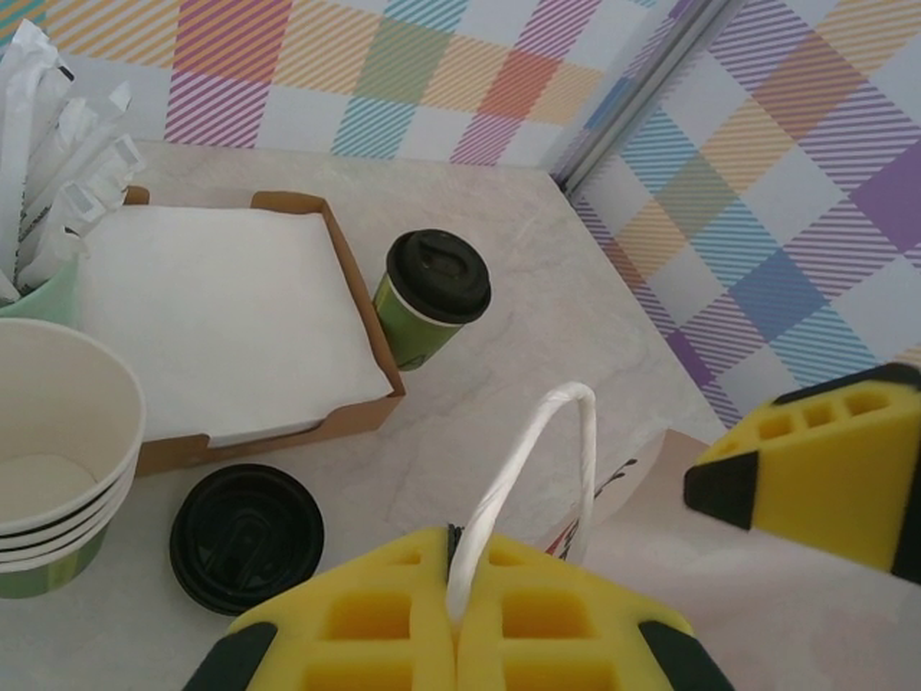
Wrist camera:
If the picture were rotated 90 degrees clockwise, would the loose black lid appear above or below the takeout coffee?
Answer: above
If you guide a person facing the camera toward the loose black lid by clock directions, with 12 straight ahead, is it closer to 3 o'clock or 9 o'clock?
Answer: 3 o'clock
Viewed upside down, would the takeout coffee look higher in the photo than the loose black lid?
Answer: no
